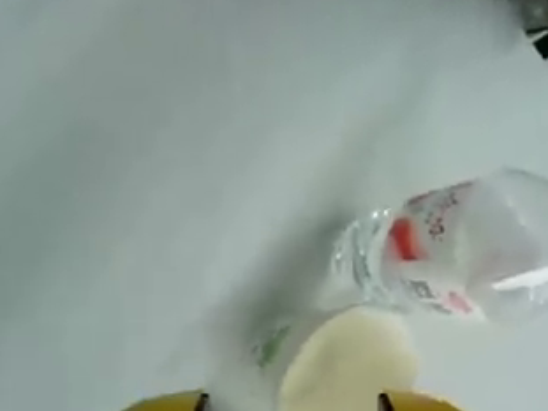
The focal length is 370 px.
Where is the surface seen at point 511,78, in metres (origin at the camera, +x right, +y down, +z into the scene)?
(0.252, -0.140, 0.324)

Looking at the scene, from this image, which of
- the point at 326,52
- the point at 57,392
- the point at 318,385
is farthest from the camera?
the point at 326,52

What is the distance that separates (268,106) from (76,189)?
4.97 inches

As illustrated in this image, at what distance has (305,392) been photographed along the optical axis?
128mm

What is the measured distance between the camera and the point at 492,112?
300mm

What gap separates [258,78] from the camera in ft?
0.759

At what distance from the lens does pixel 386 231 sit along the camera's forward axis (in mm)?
174

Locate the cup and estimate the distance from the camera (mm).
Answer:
[332, 383], 131 mm

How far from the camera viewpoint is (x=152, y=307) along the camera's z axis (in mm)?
189

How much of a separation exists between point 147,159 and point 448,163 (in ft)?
0.716

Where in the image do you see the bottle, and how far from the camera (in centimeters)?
[494, 247], 10.8 centimeters

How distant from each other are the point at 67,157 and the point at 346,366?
180mm

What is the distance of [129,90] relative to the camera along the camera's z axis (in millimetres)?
205

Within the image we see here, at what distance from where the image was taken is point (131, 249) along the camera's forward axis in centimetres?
19.1

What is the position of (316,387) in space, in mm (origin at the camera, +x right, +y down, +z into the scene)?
(16, 69, 129)

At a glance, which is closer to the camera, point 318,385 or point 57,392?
point 318,385

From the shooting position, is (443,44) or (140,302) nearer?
(140,302)

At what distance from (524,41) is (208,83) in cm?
39.4

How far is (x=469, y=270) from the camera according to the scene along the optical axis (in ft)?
0.380
